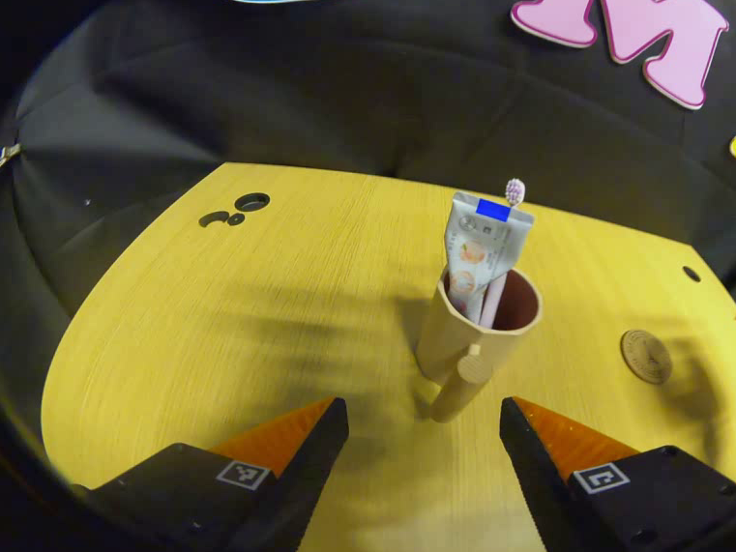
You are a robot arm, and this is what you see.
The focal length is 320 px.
Prompt: whats closer to the camera the spot at pixel x=202, y=218 or the spot at pixel x=202, y=320
Response: The spot at pixel x=202, y=320

Prompt: Depth of the spot at pixel x=652, y=361 from the viewer?
Response: 9.7 inches

Prompt: Is the gap between the camera and the spot at pixel x=326, y=315 smaller than 5.3 inches? Write 1 for yes and 0 for no.
Response: 0

Prompt: What distance is there between the spot at pixel x=202, y=218 and the spot at pixel x=633, y=148?
Response: 25.9 inches

